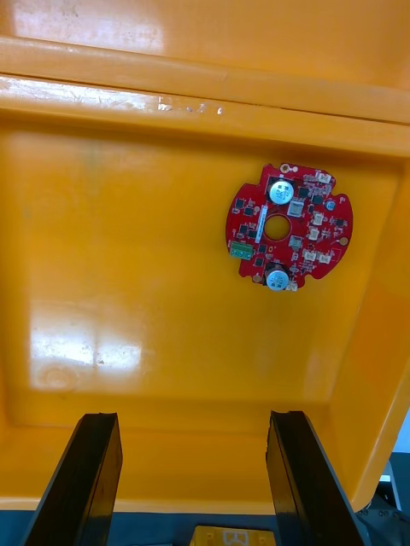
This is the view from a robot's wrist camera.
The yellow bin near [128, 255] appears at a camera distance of 25.7 cm.
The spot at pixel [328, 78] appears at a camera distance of 22.0 cm.
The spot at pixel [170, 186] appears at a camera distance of 23.9 cm.
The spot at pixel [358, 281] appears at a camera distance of 27.5 cm.
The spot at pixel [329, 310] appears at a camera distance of 28.3 cm.
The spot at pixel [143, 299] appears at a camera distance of 27.1 cm.
